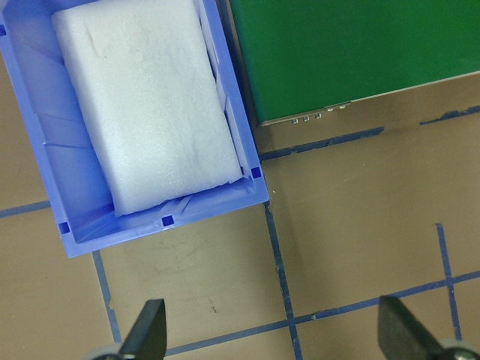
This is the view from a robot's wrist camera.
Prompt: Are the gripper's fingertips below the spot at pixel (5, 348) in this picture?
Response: no

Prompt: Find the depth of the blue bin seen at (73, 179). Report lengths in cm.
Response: 36.0 centimeters

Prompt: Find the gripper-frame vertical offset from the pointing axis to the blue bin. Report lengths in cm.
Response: 3.8 centimeters up

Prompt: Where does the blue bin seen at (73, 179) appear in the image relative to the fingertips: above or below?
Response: above

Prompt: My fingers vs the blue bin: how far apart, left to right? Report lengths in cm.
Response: 18.7 centimeters to the left

